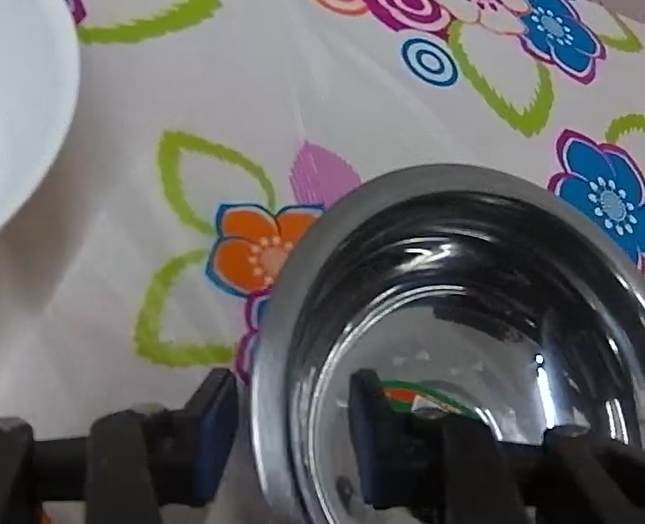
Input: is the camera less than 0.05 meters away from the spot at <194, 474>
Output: No.
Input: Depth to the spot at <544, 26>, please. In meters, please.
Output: 0.318 meters.
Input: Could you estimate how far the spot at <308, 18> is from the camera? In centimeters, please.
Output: 24.4 centimeters.
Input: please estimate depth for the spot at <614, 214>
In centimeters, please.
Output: 27.2 centimeters.
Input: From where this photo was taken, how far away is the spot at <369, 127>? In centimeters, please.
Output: 23.1 centimeters.
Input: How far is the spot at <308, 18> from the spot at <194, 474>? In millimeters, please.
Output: 195 millimeters.
